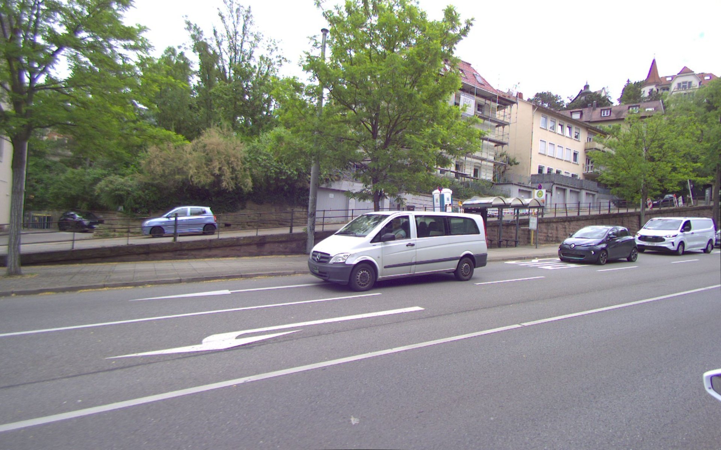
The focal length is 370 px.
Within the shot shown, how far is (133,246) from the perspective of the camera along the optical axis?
12.5 metres

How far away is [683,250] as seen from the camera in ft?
66.3

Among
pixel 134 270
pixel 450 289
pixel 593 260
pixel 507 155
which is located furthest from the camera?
pixel 507 155

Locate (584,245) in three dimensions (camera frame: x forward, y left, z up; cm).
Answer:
(1506, -902, -69)

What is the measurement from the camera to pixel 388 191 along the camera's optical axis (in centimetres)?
1494

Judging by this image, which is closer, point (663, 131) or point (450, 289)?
point (450, 289)

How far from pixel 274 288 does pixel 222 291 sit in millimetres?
1113

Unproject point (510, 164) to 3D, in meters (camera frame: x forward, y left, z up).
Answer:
(44.45, -17.66, 7.36)

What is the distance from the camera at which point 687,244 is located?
20.3 m

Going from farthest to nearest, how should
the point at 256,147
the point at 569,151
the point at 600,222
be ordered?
the point at 569,151
the point at 600,222
the point at 256,147

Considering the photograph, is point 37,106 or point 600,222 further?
point 600,222

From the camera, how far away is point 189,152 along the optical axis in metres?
20.0

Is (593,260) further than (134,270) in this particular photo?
Yes

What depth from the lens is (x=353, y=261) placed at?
8559mm

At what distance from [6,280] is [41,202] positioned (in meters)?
36.6

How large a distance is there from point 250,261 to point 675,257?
18.6 m

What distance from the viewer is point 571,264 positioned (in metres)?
13.8

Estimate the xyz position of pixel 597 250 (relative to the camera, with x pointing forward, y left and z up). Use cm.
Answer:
(1505, -952, -88)

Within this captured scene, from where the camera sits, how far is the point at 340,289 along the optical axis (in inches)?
331

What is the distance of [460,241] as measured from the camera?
33.8ft

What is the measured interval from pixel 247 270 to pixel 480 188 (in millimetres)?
28816

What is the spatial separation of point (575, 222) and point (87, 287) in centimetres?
2849

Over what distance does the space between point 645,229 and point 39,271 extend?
26268 mm
